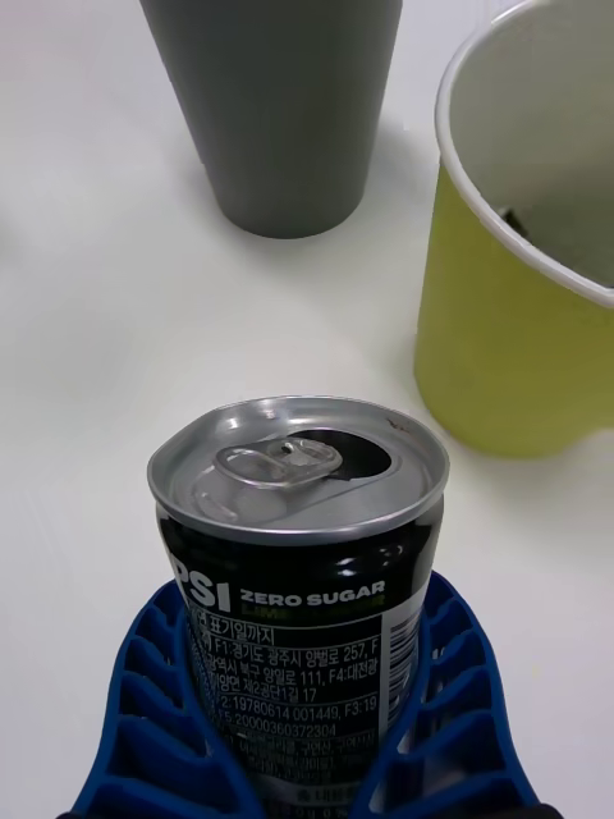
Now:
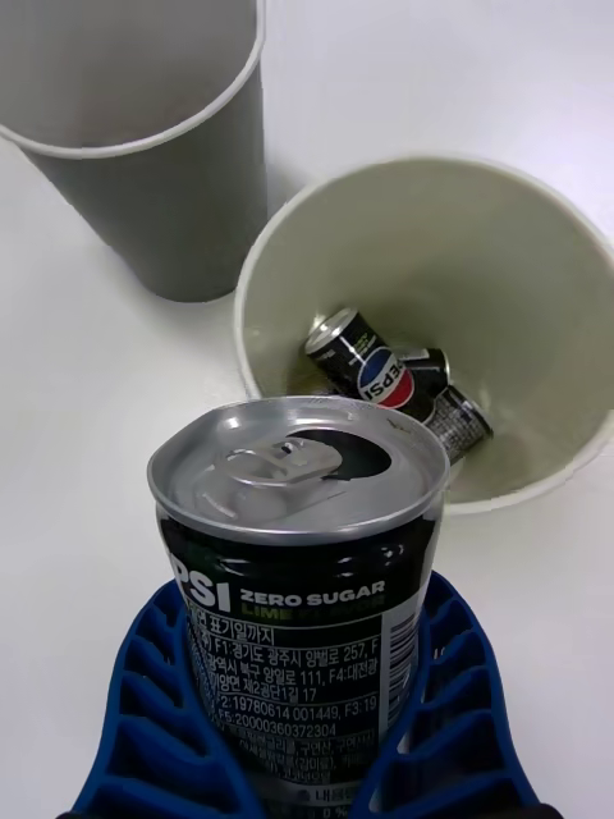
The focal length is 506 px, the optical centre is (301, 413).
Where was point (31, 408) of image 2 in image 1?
[101, 337]
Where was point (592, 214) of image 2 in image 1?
out of view
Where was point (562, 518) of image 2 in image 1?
out of view
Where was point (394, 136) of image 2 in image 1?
hidden
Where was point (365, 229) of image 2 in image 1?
[539, 98]
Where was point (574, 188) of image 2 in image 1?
out of view
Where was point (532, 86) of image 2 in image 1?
out of view
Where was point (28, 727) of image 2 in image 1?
[83, 695]
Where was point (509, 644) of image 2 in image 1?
out of view
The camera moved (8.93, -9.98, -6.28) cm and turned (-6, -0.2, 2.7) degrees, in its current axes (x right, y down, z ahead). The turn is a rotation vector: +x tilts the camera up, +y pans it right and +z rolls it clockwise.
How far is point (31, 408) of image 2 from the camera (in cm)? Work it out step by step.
Match in image 1: (101, 337)
Lens distortion: small
With the camera's turn undone = (101, 337) rotated by (6, 0.2, -2.7) degrees = (94, 292)
Shift in y = 292 - 408 = -116 px
Pixels from centre = 292 - 413 = -121 px
Depth = (focal length * move down - pixels from centre * move ahead) / shift = (506 * (-9.98) - (-121) * (-6.28)) / (-116) = (-5049.88 - 759.88) / (-116) = -5809.76 / (-116) = 50.1 cm
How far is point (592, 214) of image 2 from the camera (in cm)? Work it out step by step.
Match in image 1: out of view, so can't triangulate
Estimated depth ~ 52.6 cm
